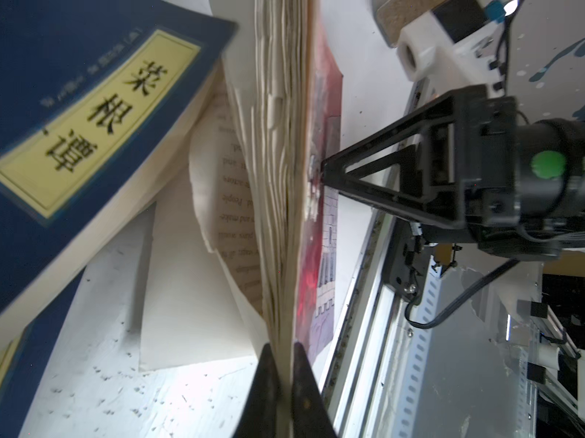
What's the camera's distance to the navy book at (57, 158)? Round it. I'd say 9 cm.
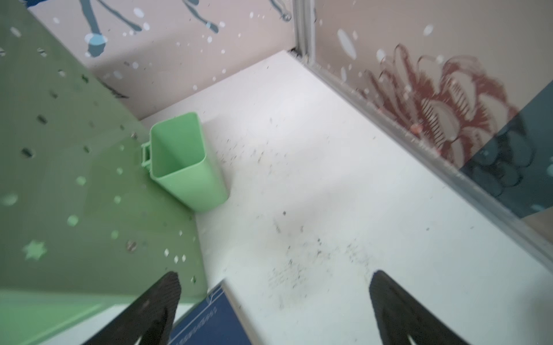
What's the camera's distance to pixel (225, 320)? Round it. I'd say 21 cm.
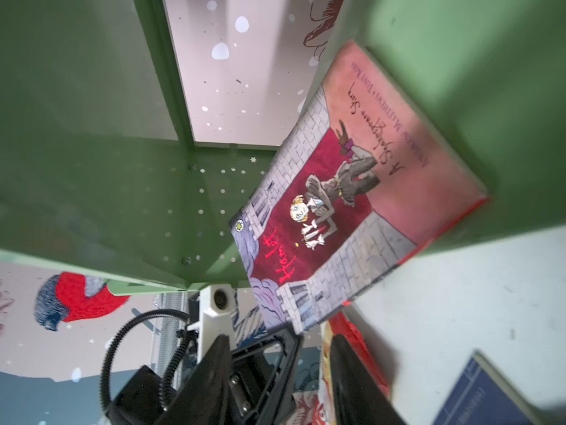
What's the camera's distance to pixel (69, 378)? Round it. I'd say 51 cm.
